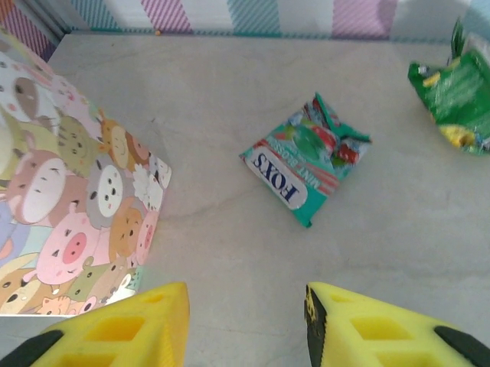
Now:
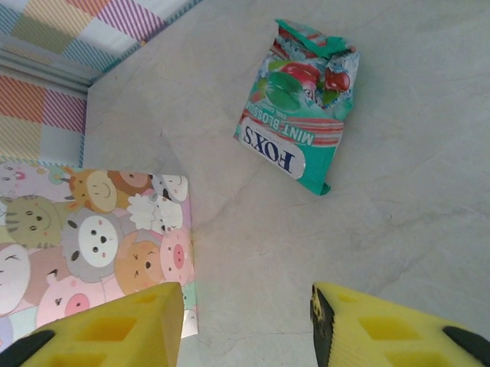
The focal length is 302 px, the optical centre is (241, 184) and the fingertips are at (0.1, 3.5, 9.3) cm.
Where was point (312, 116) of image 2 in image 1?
[325, 169]
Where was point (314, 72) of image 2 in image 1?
[333, 141]
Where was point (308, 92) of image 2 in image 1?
[329, 152]
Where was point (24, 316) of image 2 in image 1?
[40, 233]
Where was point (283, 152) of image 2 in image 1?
[290, 185]
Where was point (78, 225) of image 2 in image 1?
[102, 168]
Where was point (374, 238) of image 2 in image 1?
[332, 270]
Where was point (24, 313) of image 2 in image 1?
[41, 230]
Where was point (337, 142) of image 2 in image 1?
[329, 194]
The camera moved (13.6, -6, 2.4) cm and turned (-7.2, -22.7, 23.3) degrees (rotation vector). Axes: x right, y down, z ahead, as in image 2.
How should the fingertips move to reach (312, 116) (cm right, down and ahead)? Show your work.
In image 1: (325, 169)
Lens distortion: small
Corrected for the turn = (325, 169) rotated by (7.2, 22.7, -23.3) degrees = (453, 55)
Parallax in x = 453 - 312 = 141 px
Pixels from centre = 453 - 241 = 212 px
Depth = (focal length × move right - pixels from centre × move ahead) / parallax = (302 × 13.6 - 212 × 2.4) / 141 = (4107.2 - 508.8) / 141 = 3598.4 / 141 = 25.5 cm
Right of the camera = (x - centre x) × depth / focal length = (312 - 241) × 25.5 / 302 = 6.0 cm
Down from the camera = (y - centre y) × depth / focal length = (116 - 184) × 25.5 / 302 = -5.7 cm
From the fingertips = (right, down, depth) - fingertips = (6.0, -5.7, 25.5) - (0.1, 3.5, 9.3) = (5.9, -9.2, 16.2) cm
Between the fingers? no
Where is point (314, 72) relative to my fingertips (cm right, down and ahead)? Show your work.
In image 1: (333, 141)
Lens distortion: small
Corrected for the turn = (333, 141) rotated by (7.2, 22.7, -23.3) degrees = (451, 17)
Parallax in x = 451 - 314 = 137 px
Pixels from centre = 451 - 241 = 210 px
Depth = (focal length × move right - pixels from centre × move ahead) / parallax = (302 × 13.6 - 210 × 2.4) / 137 = (4107.2 - 504) / 137 = 3603.2 / 137 = 26.3 cm
Right of the camera = (x - centre x) × depth / focal length = (314 - 241) × 26.3 / 302 = 6.4 cm
Down from the camera = (y - centre y) × depth / focal length = (72 - 184) × 26.3 / 302 = -9.8 cm
From the fingertips = (right, down, depth) - fingertips = (6.4, -9.8, 26.3) - (0.1, 3.5, 9.3) = (6.3, -13.3, 17.0) cm
Between the fingers? no
